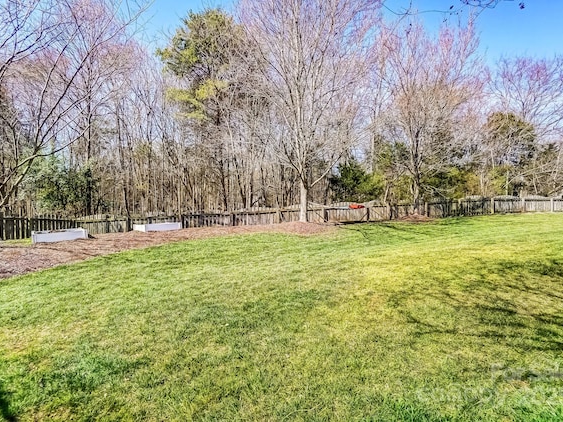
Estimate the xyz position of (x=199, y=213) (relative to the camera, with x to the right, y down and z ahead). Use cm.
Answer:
(-289, 9, 1187)

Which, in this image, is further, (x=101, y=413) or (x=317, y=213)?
(x=317, y=213)

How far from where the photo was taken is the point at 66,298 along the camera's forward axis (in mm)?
4343

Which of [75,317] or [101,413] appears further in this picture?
[75,317]

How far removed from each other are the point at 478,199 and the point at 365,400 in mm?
16897

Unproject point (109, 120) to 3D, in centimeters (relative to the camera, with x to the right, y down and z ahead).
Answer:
(-828, -435, 1616)

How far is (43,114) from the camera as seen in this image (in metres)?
12.2

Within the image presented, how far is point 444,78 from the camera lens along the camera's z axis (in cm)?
1440

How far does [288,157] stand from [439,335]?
8705 mm

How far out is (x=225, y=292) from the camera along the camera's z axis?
455 cm

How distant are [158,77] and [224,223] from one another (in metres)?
8.74

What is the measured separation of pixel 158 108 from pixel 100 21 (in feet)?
27.8

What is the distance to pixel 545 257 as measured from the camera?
5675mm

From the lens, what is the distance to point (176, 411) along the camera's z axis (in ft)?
7.17

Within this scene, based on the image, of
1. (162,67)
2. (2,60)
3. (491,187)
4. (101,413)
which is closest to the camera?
(101,413)

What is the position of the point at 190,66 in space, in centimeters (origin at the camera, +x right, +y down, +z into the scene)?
(-415, -657, 1537)

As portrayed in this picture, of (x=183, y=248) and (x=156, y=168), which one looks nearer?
(x=183, y=248)

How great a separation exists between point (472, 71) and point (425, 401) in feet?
53.0

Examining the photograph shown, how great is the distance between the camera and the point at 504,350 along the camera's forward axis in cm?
294

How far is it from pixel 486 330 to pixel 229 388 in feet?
8.24

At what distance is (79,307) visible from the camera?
403cm

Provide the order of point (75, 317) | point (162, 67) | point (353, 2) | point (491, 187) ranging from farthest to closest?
point (491, 187)
point (162, 67)
point (353, 2)
point (75, 317)

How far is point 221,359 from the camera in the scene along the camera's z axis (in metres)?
2.83
